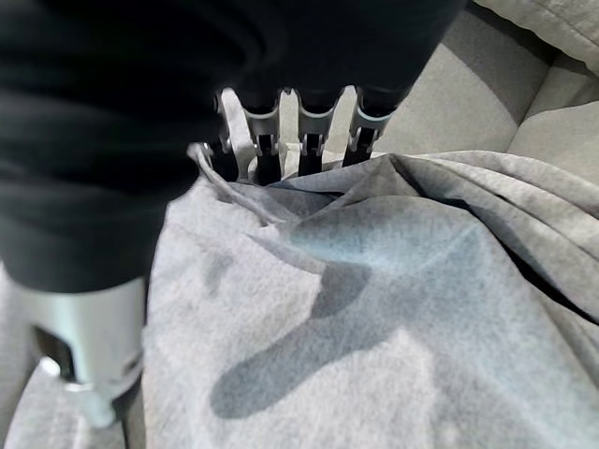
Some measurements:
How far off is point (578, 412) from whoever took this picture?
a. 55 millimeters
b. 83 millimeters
b
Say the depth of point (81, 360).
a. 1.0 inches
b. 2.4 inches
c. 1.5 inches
b
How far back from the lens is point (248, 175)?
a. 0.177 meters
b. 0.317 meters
a
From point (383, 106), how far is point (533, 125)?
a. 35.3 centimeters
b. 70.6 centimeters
a
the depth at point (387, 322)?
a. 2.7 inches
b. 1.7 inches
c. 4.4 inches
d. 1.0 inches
c
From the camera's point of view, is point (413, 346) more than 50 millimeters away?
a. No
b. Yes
b
